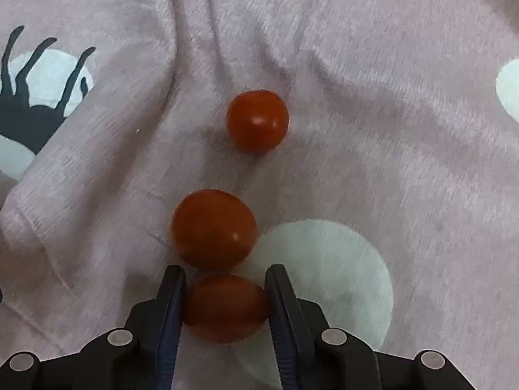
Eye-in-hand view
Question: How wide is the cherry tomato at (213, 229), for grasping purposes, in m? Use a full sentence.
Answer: The true width of the cherry tomato at (213, 229) is 0.031 m.

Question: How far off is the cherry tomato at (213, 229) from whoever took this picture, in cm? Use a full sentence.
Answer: The cherry tomato at (213, 229) appears at a camera distance of 11.6 cm.

